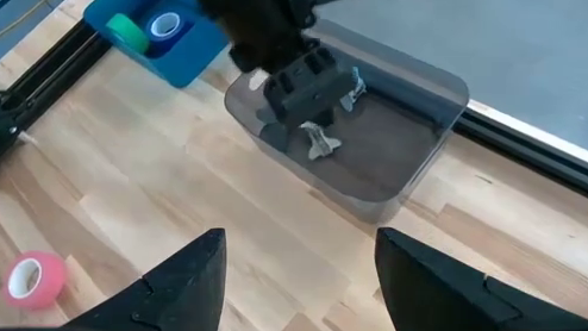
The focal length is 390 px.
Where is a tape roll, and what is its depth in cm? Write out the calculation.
Position in the image: (37, 276)
Edge pixels: (28, 308), (42, 252)
Apparent size = √((42 - 28)² + (308 - 252)²) = 58 px
True size ≈ 6.1 cm
Distance from the camera = focal length · true size / apparent size = 390 · 6.1 / 58 = 41.0 cm
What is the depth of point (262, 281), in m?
0.382
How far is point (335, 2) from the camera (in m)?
1.701
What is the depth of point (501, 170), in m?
0.368
